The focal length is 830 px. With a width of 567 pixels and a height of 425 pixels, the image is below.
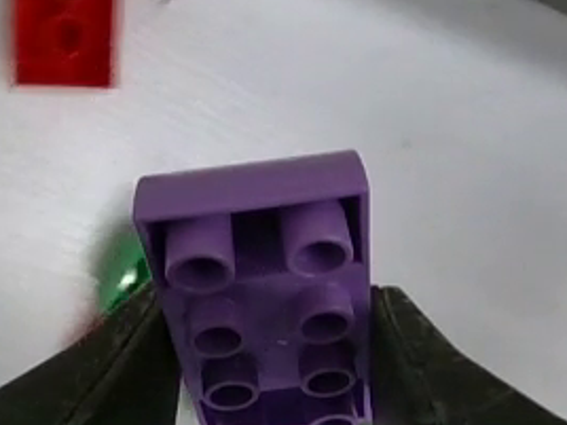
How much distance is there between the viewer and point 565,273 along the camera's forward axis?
373 millimetres

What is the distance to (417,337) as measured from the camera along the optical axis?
112 mm

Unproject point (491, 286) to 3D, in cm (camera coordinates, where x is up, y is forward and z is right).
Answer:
(-3.3, 36.2, 9.2)

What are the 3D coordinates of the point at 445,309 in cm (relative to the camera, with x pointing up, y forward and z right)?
(-4.2, 35.8, 7.0)

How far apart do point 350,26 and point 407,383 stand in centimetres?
22.2

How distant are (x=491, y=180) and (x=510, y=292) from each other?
0.057 m

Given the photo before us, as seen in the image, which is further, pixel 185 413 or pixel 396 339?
pixel 185 413

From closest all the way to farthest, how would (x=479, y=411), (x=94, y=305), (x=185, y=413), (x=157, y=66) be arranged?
(x=479, y=411)
(x=157, y=66)
(x=94, y=305)
(x=185, y=413)

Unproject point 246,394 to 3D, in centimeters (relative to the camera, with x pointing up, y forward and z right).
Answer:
(-3.2, 14.7, -0.6)

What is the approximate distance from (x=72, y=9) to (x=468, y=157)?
0.167m

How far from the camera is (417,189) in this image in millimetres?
332

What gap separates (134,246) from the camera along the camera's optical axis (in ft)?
0.951

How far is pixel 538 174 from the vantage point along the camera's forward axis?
1.144 ft

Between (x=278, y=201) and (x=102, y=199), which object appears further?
(x=102, y=199)

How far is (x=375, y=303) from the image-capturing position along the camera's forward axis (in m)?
0.131

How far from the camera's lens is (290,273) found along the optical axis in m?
0.127

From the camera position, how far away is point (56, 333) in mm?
306

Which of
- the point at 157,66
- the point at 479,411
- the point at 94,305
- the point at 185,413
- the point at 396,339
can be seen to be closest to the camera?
the point at 479,411

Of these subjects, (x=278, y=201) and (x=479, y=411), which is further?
(x=278, y=201)

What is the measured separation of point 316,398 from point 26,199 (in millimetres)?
166

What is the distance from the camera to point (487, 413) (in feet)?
0.280

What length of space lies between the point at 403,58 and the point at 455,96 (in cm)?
2.9
